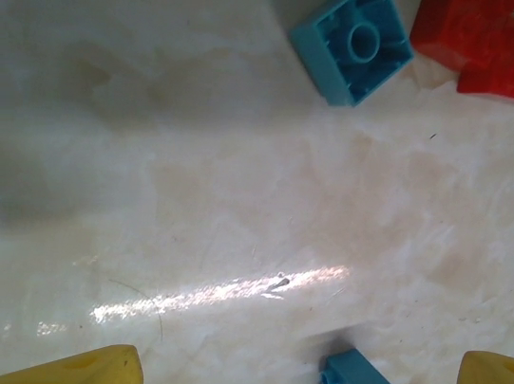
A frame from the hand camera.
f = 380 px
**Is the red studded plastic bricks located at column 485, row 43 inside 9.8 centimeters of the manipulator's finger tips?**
no

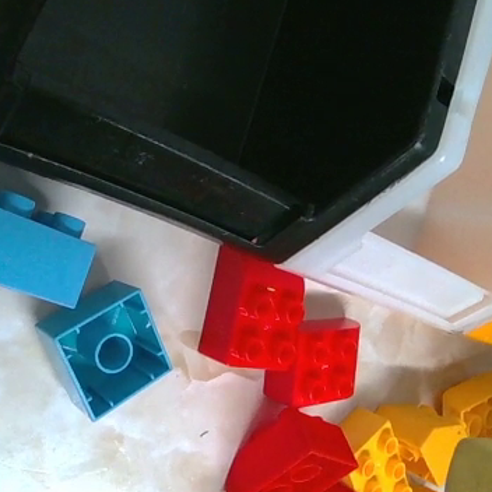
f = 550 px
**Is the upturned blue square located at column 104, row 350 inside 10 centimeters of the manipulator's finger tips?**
yes

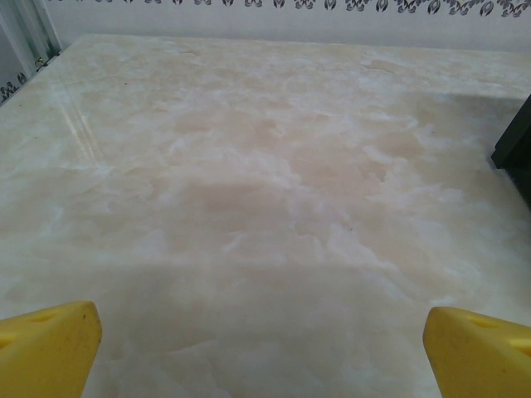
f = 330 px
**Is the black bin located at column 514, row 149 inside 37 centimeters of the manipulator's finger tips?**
yes

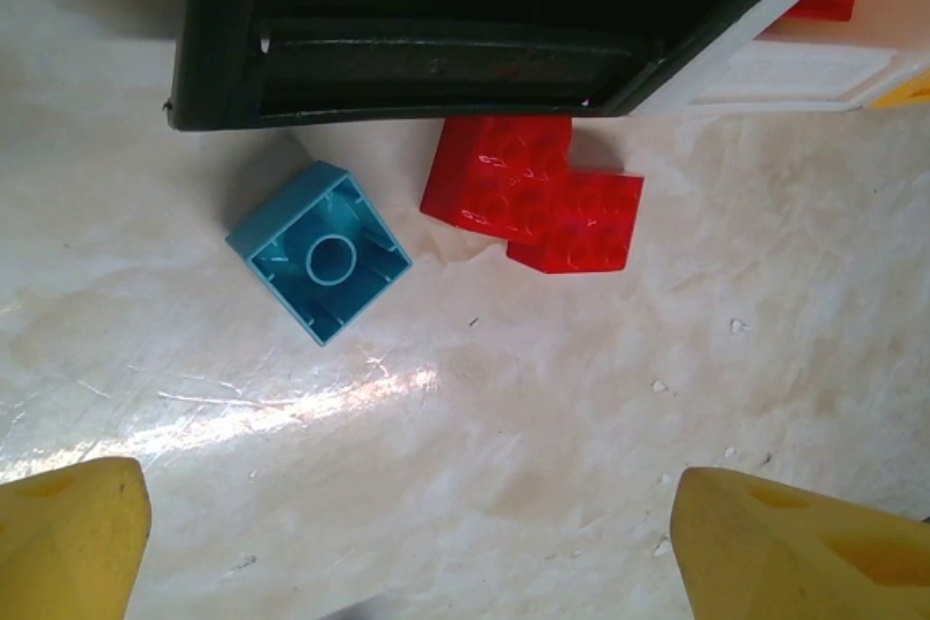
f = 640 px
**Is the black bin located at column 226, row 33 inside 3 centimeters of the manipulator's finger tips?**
no

